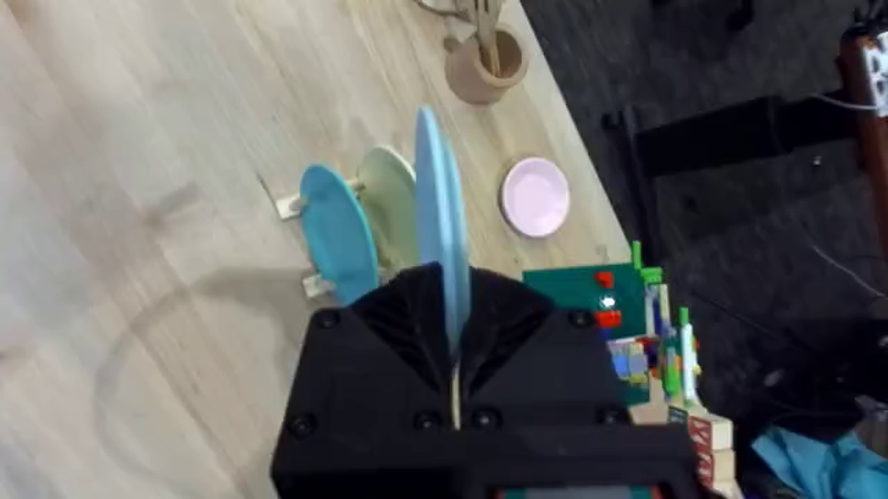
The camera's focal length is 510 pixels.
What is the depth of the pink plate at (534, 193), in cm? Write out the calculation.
Physical span ~ 7.9 cm
Edges: (535, 158), (535, 236)
Span in the image = 236 - 158 = 78 px
Distance from the camera = focal length * physical span / span in the image = 510 * 7.9 / 78 = 51.7 cm
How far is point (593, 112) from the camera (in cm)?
163.1
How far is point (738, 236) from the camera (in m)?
1.910
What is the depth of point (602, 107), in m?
1.648
